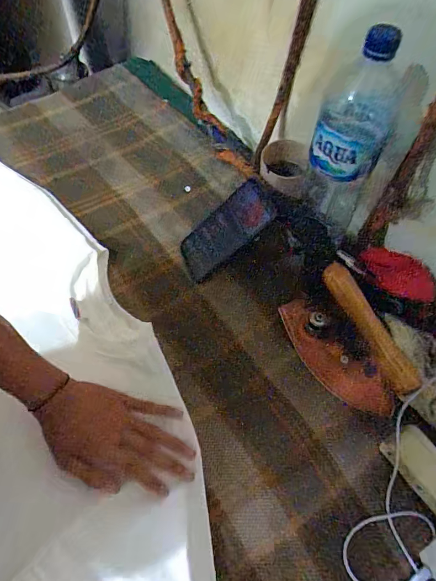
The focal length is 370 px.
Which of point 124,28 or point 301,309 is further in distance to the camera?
point 124,28

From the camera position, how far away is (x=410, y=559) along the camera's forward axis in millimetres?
401

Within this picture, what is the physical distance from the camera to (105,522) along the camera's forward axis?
430mm

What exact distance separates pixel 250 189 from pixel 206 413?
33.4cm

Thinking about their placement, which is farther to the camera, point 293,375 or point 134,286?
point 134,286

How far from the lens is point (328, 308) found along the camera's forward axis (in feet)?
1.606

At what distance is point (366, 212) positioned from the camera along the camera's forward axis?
0.498 metres

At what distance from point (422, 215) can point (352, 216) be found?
0.284ft

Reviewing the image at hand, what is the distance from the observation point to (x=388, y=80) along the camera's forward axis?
404 mm

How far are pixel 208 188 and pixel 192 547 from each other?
52.0 centimetres

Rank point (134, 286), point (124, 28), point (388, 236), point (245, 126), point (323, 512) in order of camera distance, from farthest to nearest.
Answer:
point (124, 28) > point (245, 126) > point (134, 286) > point (388, 236) > point (323, 512)

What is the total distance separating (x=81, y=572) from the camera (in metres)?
0.399

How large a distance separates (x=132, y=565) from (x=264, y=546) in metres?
0.147

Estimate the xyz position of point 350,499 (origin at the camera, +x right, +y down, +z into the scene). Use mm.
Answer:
(158, 250, 440)

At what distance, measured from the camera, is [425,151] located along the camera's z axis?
0.422 metres

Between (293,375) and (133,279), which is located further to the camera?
(133,279)

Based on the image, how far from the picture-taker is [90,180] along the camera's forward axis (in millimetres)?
692

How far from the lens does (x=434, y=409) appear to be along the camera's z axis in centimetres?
44.9

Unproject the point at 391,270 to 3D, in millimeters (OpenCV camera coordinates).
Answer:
(243, -28, 517)

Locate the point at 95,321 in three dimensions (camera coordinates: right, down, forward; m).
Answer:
(-0.177, 0.044, 0.531)

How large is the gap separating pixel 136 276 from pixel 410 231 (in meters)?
0.404

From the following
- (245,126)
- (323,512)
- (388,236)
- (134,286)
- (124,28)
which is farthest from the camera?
(124,28)

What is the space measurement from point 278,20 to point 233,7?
0.088m
